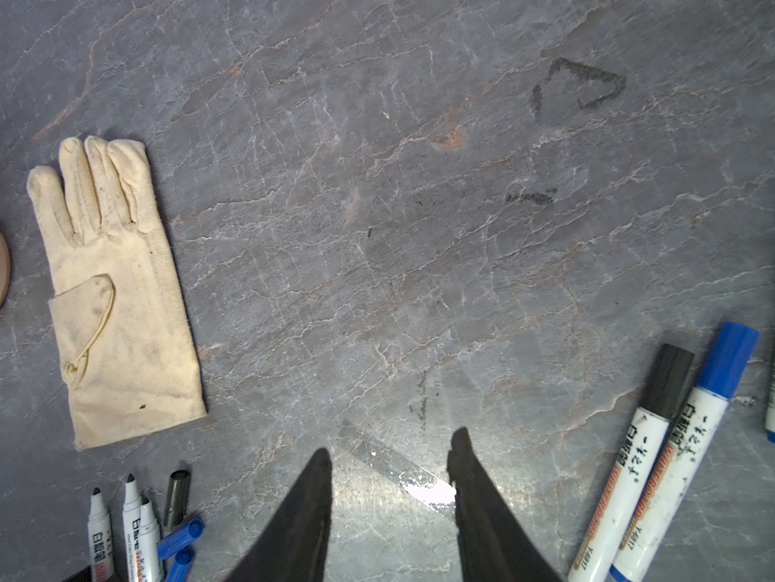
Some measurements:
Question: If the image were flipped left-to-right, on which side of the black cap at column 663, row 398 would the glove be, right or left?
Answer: right

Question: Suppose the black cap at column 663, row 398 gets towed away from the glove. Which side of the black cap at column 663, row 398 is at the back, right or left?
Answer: left

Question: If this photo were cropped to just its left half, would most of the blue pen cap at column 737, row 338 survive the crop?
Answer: no

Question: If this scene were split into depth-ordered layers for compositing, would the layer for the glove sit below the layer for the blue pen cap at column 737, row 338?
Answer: yes

